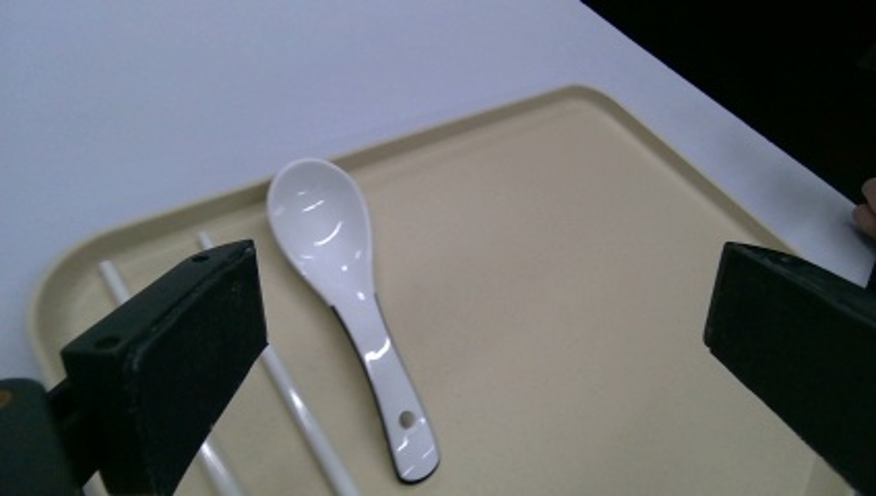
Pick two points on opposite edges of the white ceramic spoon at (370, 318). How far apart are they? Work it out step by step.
Real span ≈ 13.1 cm
Opposite edges: (291, 163), (439, 452)
Span in the image = √((439 − 291)² + (452 − 163)²) = 325 px
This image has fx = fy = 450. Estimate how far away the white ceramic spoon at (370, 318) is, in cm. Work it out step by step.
Depth = focal length × real span ÷ span in the image = 450 × 13.1 ÷ 325 = 18.1 cm
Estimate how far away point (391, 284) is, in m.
0.201
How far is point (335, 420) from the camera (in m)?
0.160
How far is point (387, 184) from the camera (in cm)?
23.4
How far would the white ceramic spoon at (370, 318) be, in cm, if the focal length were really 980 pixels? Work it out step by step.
Depth = focal length × real span ÷ span in the image = 980 × 13.1 ÷ 325 = 39.5 cm
